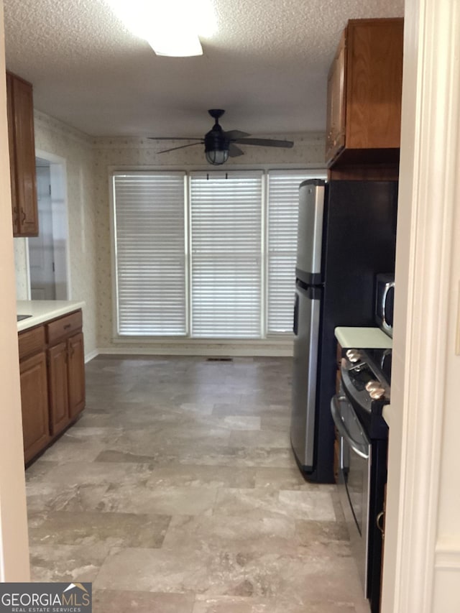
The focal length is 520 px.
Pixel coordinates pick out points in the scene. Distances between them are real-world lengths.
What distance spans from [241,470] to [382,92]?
2286 mm

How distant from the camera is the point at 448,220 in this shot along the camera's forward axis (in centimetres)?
92

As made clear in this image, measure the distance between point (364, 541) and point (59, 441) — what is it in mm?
2429

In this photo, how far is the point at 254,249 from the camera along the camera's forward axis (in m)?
6.02

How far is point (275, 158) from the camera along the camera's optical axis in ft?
19.2

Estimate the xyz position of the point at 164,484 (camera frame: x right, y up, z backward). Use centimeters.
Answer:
(-38, -104, -302)

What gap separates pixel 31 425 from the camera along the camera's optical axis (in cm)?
317

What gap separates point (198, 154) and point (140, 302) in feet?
6.09

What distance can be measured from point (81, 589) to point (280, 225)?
4612mm

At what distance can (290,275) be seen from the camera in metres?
6.03

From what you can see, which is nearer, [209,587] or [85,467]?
[209,587]

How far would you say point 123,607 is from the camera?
78.7 inches

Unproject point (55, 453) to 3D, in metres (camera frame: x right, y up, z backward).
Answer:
(-1.17, -0.98, -3.46)

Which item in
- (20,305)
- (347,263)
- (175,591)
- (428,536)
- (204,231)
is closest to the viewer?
(428,536)

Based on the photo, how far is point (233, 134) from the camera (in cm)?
432

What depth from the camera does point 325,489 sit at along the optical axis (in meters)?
2.95

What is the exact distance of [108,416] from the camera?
4145 mm

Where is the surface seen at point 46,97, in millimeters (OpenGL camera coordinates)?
(-1456, 1658, -4094)

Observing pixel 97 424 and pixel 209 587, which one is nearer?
pixel 209 587

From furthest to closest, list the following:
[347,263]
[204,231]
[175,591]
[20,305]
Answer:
[204,231], [20,305], [347,263], [175,591]

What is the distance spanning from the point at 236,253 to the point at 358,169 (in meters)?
2.79

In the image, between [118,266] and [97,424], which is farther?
[118,266]

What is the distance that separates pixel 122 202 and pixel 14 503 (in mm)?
5239
